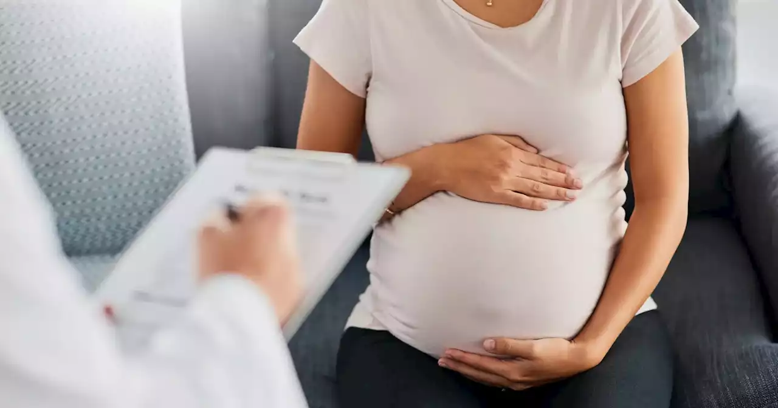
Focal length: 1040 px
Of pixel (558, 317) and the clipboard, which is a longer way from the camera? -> pixel (558, 317)
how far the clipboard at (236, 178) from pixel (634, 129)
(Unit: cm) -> approximately 44 cm
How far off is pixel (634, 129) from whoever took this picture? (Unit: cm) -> approximately 111 cm
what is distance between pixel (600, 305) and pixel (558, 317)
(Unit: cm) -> approximately 5 cm
